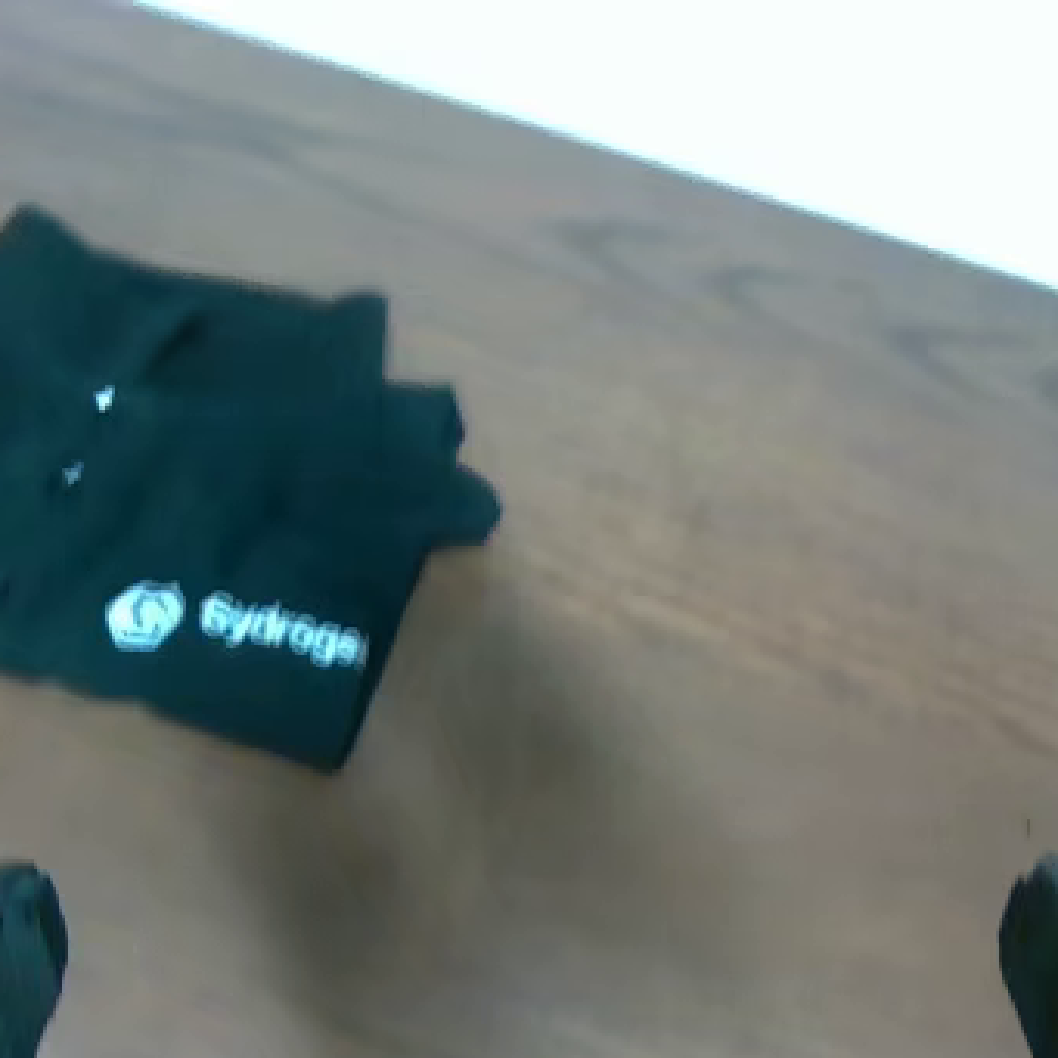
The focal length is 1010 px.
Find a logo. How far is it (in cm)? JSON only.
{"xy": [265, 625], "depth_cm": 34.8}
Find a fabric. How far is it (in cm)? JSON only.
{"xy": [134, 513], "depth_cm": 36.6}
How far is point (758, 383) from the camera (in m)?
0.534
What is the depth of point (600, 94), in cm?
61.3
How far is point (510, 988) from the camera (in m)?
0.340
